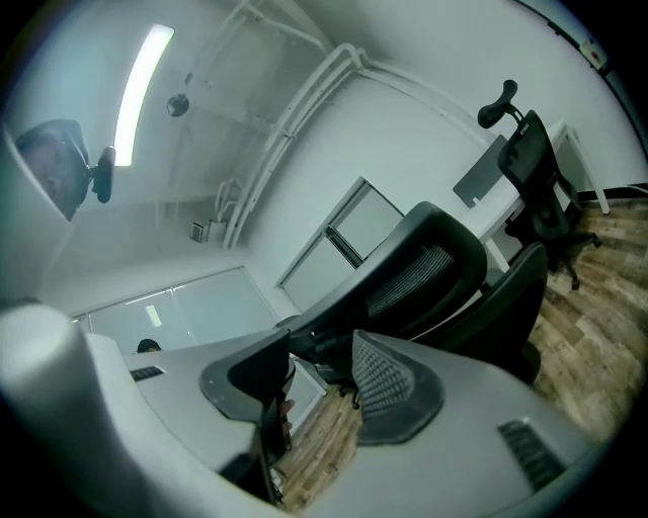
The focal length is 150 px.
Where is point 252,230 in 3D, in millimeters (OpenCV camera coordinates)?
(-1265, -472, 2581)

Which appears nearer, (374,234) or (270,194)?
(374,234)

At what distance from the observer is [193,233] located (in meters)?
2.07

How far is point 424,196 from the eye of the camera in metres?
1.23

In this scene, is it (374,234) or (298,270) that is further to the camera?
(298,270)

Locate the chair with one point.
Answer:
[425,273]

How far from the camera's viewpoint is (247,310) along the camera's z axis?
2048 mm

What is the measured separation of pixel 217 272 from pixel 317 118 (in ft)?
8.58

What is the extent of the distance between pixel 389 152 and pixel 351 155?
15.99 inches

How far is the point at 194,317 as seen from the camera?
152.9 centimetres

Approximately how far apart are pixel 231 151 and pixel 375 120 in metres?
2.05

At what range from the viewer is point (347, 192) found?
1.62 m

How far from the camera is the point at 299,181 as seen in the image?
189.7cm

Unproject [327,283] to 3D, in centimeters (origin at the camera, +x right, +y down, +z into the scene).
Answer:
(6.2, 38.9, 214.1)

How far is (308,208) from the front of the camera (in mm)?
1904

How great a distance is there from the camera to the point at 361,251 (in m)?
1.85

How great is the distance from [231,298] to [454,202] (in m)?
2.91
